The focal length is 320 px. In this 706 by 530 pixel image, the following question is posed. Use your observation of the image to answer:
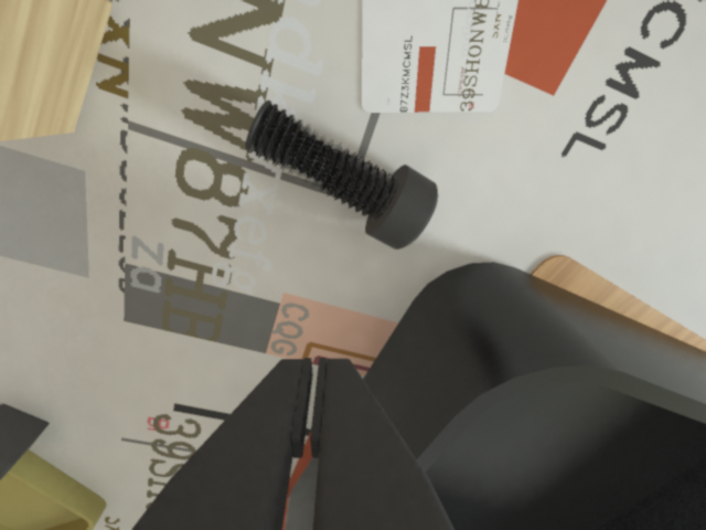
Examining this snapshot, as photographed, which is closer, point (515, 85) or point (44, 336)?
point (515, 85)

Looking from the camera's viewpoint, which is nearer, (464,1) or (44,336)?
(464,1)

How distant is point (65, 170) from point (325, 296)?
0.124 metres

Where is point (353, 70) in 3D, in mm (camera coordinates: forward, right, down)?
(118, 0, -73)

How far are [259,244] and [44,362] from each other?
0.149 m

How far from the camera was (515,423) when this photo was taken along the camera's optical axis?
0.209 meters

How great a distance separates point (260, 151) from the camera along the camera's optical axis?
113 millimetres

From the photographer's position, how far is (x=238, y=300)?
0.164 metres

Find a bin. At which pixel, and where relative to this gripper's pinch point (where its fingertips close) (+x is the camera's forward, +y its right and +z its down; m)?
(547, 430), offset (0.120, 0.143, 0.082)

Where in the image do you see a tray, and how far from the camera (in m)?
(41, 509), 0.243 m

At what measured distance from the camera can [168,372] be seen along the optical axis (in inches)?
7.31

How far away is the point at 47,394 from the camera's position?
191mm

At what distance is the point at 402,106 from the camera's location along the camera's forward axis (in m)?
0.124

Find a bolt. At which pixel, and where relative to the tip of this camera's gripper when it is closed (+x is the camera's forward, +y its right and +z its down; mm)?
[350,178], offset (22, 10, -61)

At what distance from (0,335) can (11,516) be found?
191 millimetres

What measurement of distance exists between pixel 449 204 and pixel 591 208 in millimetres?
67

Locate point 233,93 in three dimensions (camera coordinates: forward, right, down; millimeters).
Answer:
(121, -46, -66)

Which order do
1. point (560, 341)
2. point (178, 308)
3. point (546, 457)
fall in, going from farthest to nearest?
point (546, 457)
point (178, 308)
point (560, 341)

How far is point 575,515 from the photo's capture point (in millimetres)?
268

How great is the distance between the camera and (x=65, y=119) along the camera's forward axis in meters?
0.116
